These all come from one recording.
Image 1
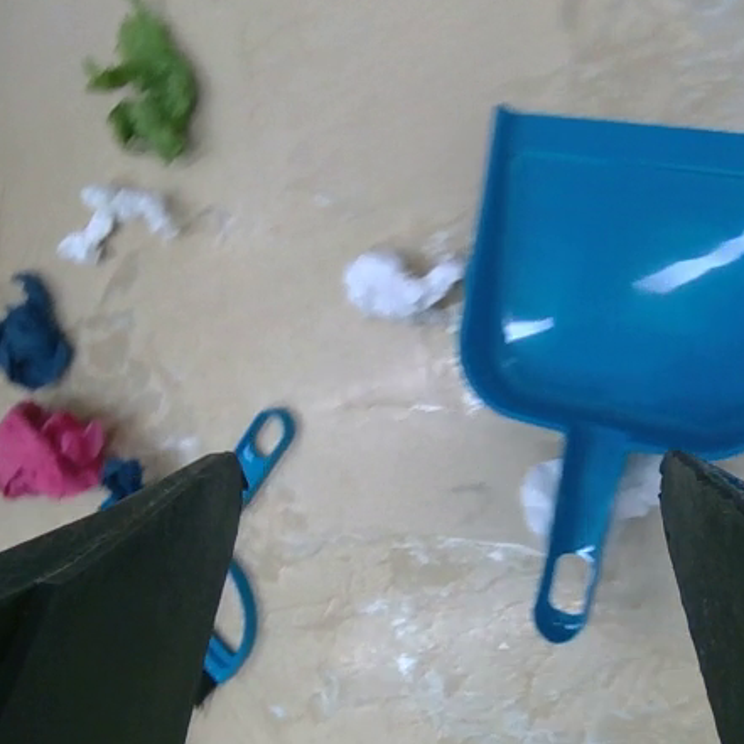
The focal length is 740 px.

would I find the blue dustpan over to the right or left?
right
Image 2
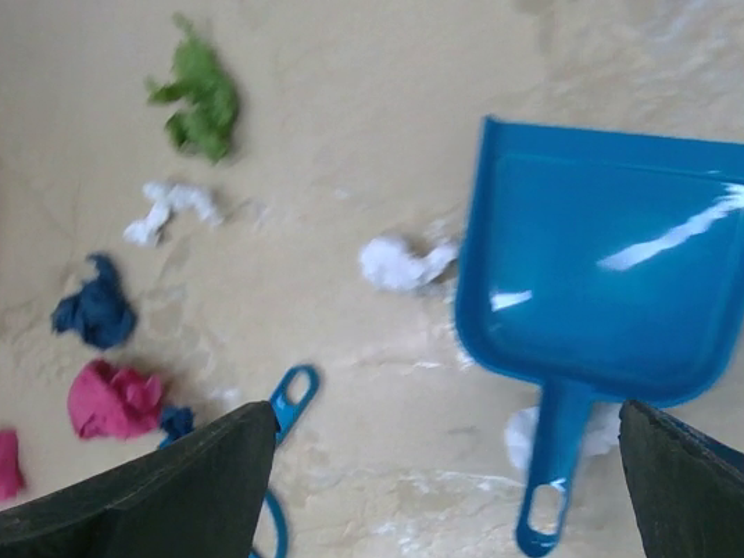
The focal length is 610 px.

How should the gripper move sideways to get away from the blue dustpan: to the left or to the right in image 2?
left
